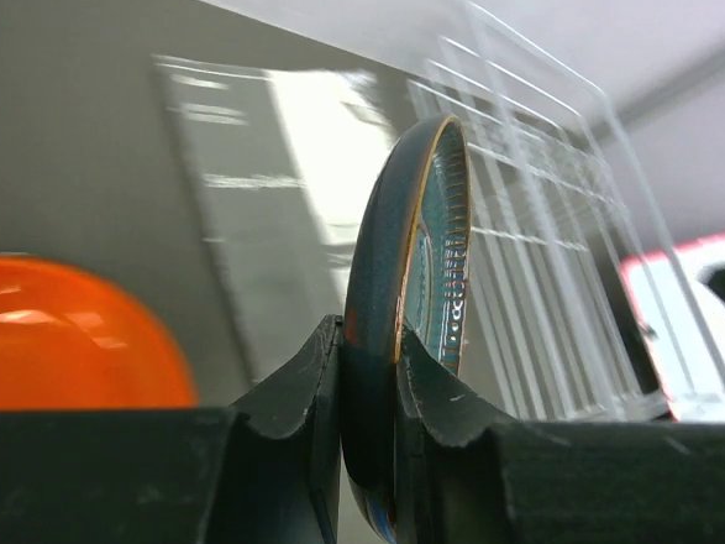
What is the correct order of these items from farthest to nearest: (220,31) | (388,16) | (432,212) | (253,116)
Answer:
1. (388,16)
2. (220,31)
3. (253,116)
4. (432,212)

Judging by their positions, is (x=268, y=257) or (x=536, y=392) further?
(x=536, y=392)

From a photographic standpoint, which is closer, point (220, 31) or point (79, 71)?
point (79, 71)

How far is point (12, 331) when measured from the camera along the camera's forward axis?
21.6 centimetres

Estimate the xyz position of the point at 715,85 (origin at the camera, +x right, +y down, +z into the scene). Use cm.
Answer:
(56.1, -29.5, 75.2)

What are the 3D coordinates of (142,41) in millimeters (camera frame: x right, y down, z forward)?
(-153, -160, 331)

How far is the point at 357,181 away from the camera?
400 mm

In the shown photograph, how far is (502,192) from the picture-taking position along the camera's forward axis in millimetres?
573

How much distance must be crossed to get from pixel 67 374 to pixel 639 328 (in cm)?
64.9

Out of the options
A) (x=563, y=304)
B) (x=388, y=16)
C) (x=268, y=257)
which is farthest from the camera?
(x=563, y=304)

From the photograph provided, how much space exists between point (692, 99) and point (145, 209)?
86.6cm

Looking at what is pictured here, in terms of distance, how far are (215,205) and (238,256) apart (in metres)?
0.04

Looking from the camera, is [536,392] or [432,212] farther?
[536,392]

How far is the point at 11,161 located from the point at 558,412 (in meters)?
0.49

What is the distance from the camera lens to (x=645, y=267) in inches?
25.48

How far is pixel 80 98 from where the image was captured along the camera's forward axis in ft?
0.94

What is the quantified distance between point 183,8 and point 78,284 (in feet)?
0.83

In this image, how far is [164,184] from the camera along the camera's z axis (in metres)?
0.30

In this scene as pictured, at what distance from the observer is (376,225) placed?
4.31 inches

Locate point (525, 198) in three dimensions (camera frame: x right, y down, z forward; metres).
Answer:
(0.205, -0.092, 0.603)

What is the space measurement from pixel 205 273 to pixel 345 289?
0.10 meters

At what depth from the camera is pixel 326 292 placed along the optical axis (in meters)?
0.34

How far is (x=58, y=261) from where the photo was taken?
24.8 centimetres
